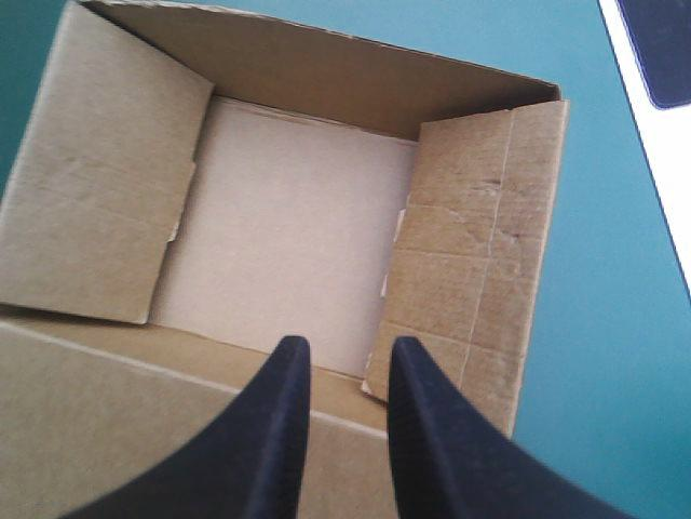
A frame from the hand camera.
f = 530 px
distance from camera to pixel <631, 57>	39.7 centimeters
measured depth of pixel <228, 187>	40.4 centimeters
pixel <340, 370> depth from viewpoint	36.4 centimeters
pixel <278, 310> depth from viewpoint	37.6 centimeters
